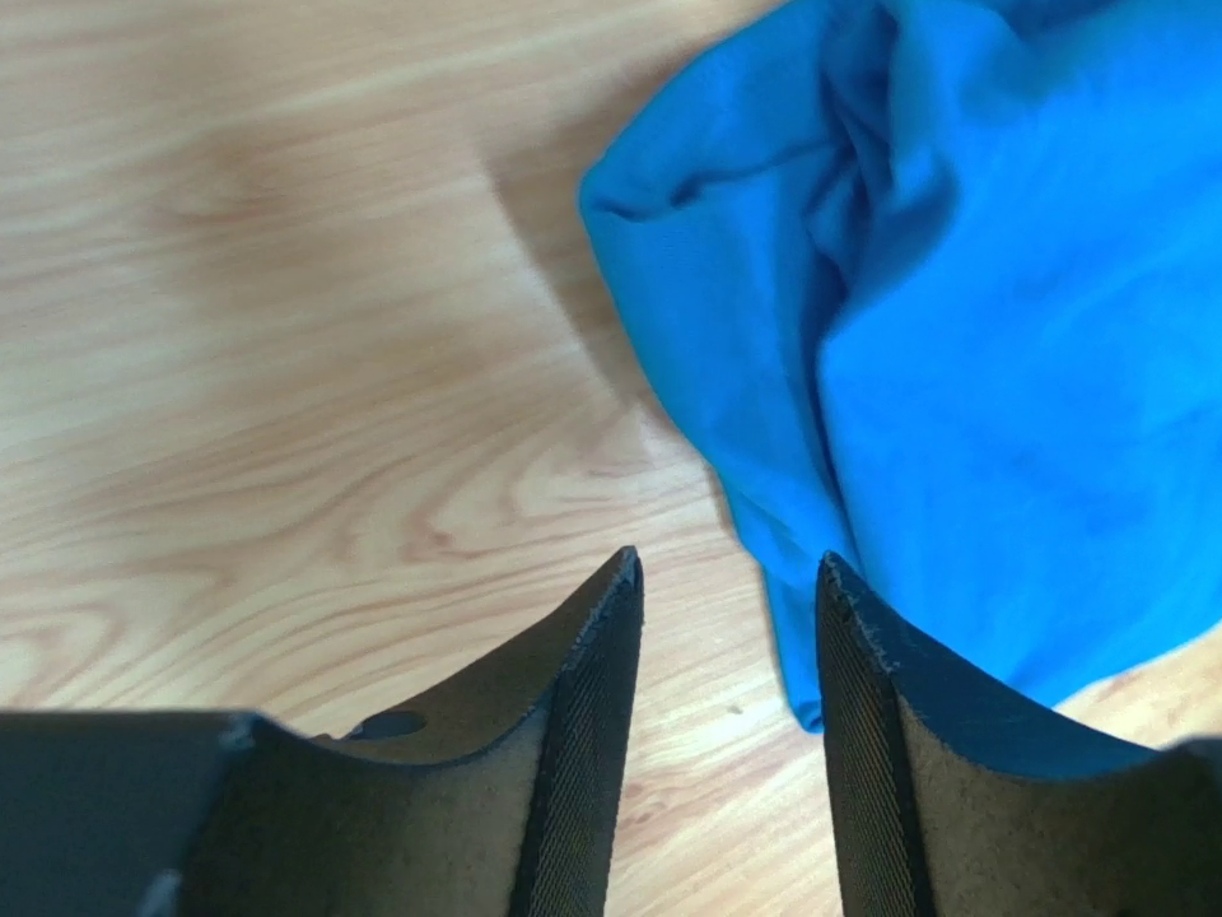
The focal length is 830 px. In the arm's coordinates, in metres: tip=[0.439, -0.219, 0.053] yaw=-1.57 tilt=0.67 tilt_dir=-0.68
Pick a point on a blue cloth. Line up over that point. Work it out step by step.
Blue cloth: pixel (999, 231)
Spot straight below the gripper: (645, 491)
Gap right in the image ~ 0.064 m
Gap up in the image ~ 0.057 m
Image right, in the arm's axes = (cos(yaw), sin(yaw)) = (cos(-1.57), sin(-1.57)) = (0.001, -1.000)
Image up, in the arm's axes = (-sin(yaw), cos(yaw)) = (1.000, 0.001)
Move = gap right * image right + gap up * image up = 0.064 * (0.001, -1.000) + 0.057 * (1.000, 0.001) = (0.057, -0.064) m
Goal = tip + move = (0.439, -0.219) + (0.057, -0.064) = (0.496, -0.283) m
Distance to move = sqrt(0.057**2 + (-0.064)**2) = 0.086 m
Lined up to begin with (within 0.02 m)? 0.086 >= 0.02, so no
